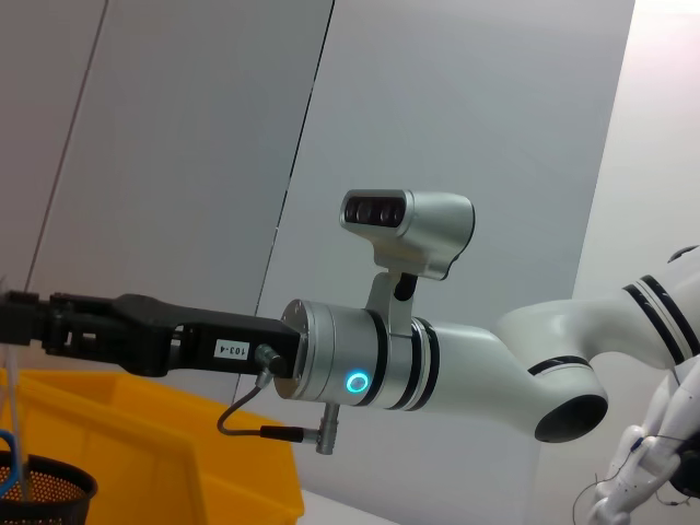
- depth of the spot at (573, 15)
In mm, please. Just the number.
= 855
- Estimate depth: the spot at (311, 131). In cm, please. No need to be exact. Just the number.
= 94
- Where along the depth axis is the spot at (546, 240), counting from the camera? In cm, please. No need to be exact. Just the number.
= 83
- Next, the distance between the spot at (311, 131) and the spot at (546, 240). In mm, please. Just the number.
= 353
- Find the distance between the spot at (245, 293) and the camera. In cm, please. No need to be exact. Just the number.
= 89
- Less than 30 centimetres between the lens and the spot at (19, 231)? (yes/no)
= No
